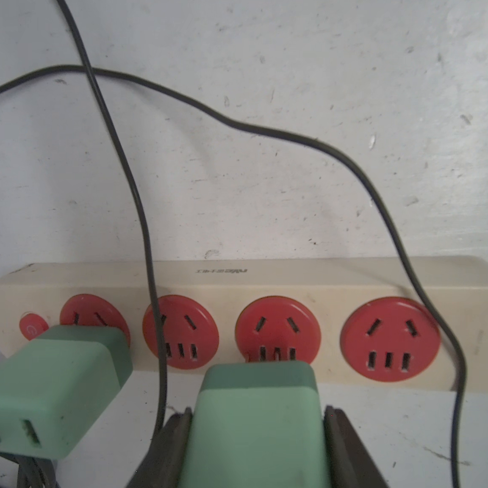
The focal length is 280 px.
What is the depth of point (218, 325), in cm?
12.4
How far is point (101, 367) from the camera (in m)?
0.117
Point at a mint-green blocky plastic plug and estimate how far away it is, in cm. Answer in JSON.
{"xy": [45, 393], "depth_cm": 9.8}
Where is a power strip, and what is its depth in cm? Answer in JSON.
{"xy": [243, 310], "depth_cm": 11.8}
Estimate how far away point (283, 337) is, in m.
0.117
